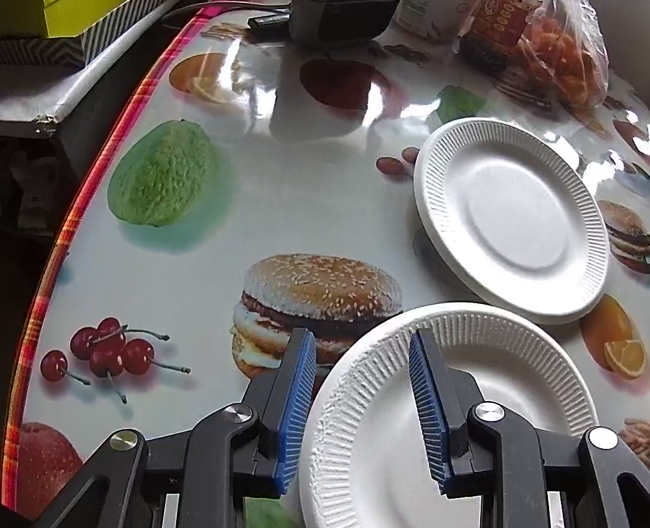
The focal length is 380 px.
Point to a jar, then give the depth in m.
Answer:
(511, 12), 0.308 m

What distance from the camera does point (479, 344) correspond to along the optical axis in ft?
0.635

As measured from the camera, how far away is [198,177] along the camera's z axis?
0.234 metres

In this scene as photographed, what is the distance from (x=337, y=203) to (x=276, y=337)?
96 millimetres

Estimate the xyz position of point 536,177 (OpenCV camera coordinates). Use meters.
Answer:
(0.176, -0.071, 0.279)

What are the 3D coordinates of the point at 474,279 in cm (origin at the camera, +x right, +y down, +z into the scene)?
(8.8, 1.0, 21.5)

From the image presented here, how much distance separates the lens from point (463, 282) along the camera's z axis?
217mm

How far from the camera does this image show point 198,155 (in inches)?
9.53

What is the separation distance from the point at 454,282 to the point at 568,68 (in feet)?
1.187

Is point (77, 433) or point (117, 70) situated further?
point (117, 70)

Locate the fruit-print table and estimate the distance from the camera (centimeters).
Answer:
[249, 137], 25.7 centimeters

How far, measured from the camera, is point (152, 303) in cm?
19.0

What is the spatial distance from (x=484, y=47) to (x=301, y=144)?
27.0cm

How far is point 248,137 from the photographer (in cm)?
25.7

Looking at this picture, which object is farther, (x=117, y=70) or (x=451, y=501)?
(x=117, y=70)

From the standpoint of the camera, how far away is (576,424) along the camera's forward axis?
0.170m

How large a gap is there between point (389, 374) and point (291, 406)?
4.00 inches

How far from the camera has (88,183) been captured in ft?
0.721

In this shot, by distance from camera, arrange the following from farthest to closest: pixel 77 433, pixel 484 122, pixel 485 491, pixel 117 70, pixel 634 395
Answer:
pixel 117 70 > pixel 484 122 > pixel 634 395 > pixel 77 433 > pixel 485 491
